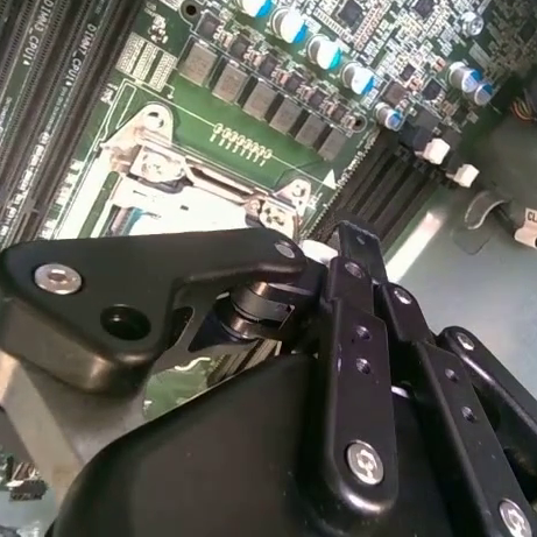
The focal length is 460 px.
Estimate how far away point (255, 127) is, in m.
0.153
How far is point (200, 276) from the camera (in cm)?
8.6
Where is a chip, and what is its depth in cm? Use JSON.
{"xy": [197, 65], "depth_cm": 12.7}
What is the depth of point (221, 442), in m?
0.063
